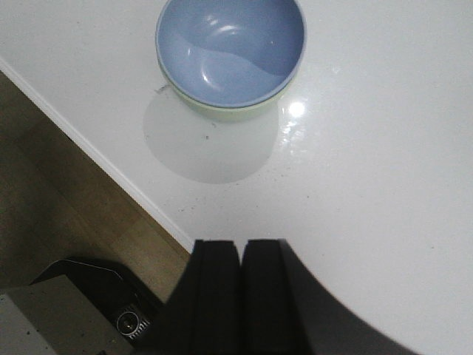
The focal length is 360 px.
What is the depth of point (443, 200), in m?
0.36
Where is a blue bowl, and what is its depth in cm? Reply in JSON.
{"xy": [229, 53], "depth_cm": 38.4}
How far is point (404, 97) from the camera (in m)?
0.40
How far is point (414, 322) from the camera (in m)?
0.32
